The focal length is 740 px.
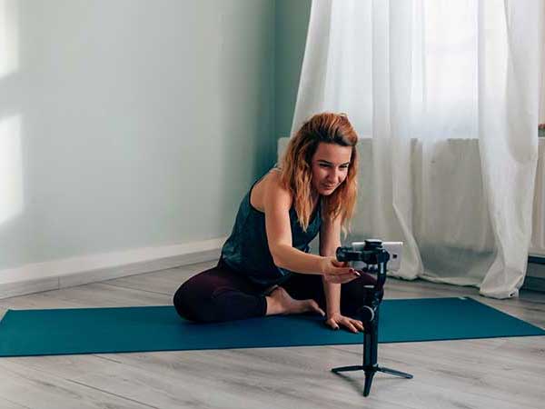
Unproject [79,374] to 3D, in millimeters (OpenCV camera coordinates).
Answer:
(-465, 410, 1794)

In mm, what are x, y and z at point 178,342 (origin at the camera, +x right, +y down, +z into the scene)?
(-263, 386, 2086)

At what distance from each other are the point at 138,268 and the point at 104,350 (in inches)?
50.8

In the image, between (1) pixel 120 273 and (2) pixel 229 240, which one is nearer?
(2) pixel 229 240

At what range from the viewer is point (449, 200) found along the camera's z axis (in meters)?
3.15

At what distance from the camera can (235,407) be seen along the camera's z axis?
157cm

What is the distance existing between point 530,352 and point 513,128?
3.56 ft

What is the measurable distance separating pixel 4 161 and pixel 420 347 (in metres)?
1.66

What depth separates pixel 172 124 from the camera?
3.43m

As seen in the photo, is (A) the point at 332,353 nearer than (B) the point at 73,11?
Yes

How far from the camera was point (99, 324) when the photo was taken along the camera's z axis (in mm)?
2295

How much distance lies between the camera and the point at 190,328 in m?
2.25

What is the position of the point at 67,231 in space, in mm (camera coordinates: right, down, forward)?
(-827, 108, 3006)

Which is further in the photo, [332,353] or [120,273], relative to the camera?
[120,273]

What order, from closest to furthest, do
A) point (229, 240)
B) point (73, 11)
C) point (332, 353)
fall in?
point (332, 353) < point (229, 240) < point (73, 11)

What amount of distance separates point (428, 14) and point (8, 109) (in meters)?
1.76

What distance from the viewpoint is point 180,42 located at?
344 centimetres

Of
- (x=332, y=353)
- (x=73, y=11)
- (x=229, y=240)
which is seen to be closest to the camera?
(x=332, y=353)

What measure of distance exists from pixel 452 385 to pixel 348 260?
1.33 feet

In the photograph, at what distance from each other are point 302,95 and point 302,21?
20.2 inches

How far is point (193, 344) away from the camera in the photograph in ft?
6.79

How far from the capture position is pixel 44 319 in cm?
237

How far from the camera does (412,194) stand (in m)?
3.25
